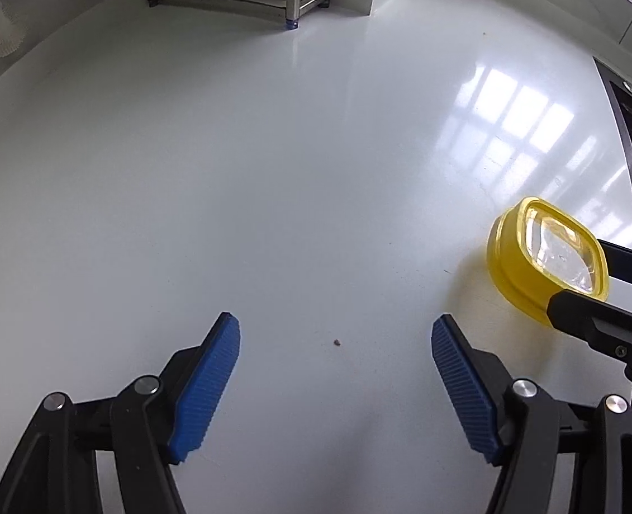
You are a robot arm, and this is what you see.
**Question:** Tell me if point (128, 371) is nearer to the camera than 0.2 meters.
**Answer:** yes

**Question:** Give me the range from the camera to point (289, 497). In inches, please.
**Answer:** 4.9

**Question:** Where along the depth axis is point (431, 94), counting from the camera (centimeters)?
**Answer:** 24.7

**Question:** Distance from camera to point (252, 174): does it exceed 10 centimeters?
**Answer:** yes

